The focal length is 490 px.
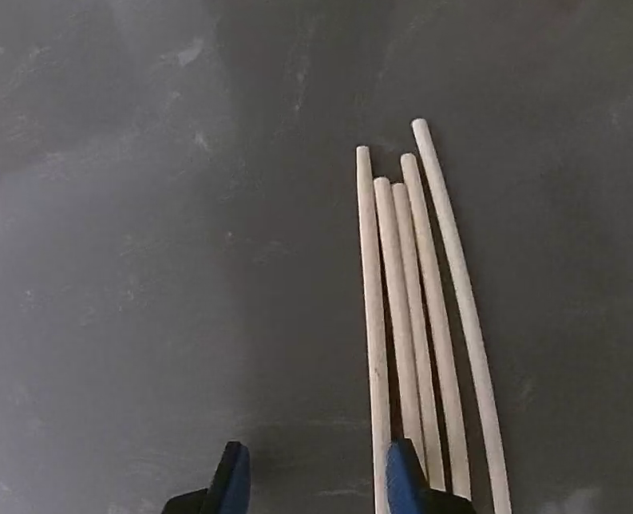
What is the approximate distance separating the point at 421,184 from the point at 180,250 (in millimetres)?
76

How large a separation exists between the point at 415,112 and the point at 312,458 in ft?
0.375

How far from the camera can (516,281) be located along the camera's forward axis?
0.142 m

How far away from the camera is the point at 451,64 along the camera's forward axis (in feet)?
0.546

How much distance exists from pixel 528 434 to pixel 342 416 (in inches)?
2.18

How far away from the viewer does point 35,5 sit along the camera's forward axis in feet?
0.600

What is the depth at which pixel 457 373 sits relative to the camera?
0.132 m

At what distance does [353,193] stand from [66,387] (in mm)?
105

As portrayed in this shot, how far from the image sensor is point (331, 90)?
0.162m

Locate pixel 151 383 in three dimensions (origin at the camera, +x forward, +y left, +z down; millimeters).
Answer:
(132, 48, 35)

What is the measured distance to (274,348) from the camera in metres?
0.135

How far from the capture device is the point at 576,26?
0.581 ft

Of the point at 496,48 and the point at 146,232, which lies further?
the point at 496,48

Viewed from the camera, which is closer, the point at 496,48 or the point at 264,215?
the point at 264,215

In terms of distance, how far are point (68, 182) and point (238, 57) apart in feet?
0.240

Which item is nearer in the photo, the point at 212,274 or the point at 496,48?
the point at 212,274

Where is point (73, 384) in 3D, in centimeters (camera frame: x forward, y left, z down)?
(13.2, 7.4, 3.6)

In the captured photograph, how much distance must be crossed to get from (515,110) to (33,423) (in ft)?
0.626

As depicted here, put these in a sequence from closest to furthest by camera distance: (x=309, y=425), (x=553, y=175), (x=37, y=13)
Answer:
(x=309, y=425) < (x=553, y=175) < (x=37, y=13)

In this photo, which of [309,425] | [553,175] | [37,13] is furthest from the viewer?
[37,13]

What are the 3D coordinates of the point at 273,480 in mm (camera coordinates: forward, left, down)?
(124, 12, 61)

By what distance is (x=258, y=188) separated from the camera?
0.493ft

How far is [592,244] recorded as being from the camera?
0.146 meters
